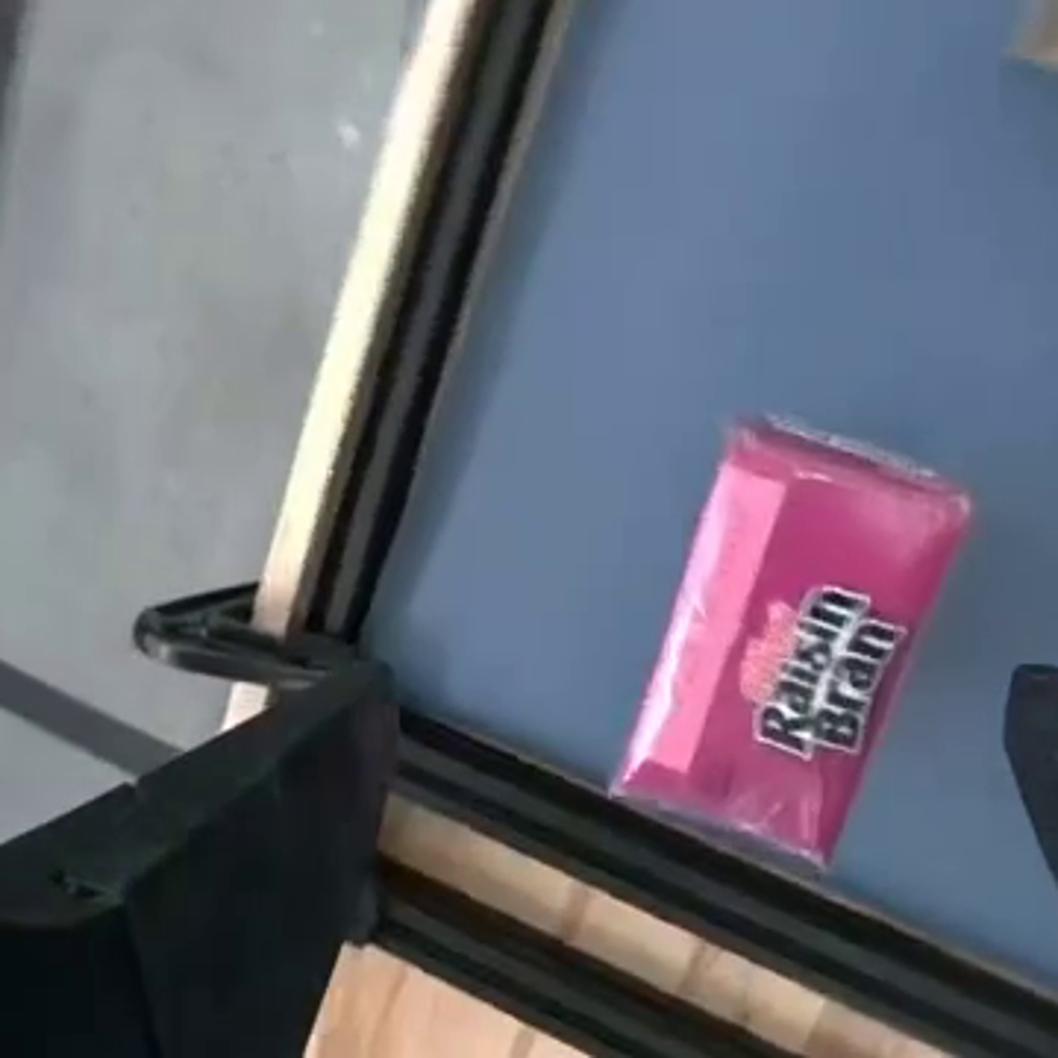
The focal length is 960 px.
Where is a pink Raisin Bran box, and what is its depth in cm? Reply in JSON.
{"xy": [830, 530], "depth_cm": 15.7}
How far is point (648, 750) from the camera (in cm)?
17.0
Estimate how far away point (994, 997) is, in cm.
27.9
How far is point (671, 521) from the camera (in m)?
0.29
